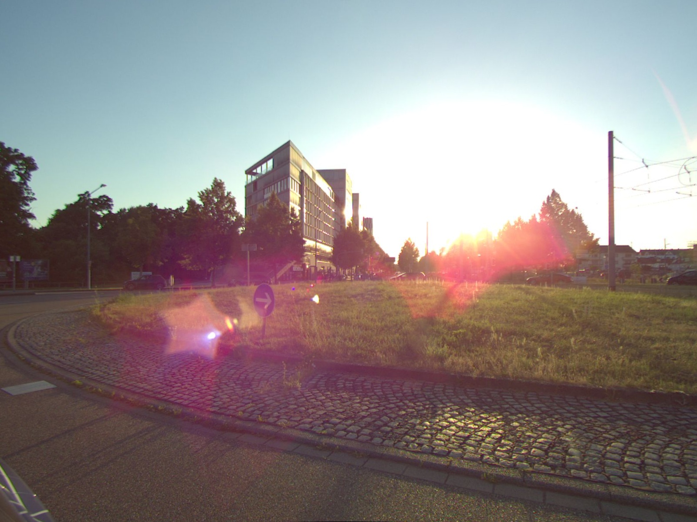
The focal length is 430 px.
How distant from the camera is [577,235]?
68586mm

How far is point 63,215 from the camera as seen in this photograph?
68387 millimetres

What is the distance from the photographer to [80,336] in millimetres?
9171

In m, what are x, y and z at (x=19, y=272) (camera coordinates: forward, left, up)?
(51.70, 39.15, -1.33)

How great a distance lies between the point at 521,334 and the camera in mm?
7614

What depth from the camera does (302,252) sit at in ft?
204

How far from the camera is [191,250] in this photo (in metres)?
52.9

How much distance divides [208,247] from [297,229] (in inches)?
568

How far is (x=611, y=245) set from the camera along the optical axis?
920 inches

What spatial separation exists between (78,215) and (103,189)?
31469 millimetres

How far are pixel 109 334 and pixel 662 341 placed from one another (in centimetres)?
1038

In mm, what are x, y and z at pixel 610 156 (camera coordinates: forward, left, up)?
(23384, -14103, 5469)

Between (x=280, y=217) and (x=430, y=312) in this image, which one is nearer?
(x=430, y=312)

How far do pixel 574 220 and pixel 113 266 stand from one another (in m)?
73.3

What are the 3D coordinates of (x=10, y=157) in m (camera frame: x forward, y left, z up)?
(48.23, 37.57, 11.22)

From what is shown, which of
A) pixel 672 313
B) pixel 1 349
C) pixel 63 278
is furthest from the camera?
pixel 63 278

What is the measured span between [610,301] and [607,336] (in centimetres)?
685

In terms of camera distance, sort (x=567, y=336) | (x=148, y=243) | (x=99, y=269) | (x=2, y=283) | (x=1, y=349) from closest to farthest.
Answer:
(x=567, y=336), (x=1, y=349), (x=148, y=243), (x=2, y=283), (x=99, y=269)

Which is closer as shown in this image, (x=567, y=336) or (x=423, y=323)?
(x=567, y=336)

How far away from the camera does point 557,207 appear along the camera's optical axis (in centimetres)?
7062

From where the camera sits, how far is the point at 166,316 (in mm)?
11411

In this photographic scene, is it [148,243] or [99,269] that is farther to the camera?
[99,269]

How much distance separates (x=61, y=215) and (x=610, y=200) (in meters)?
74.2
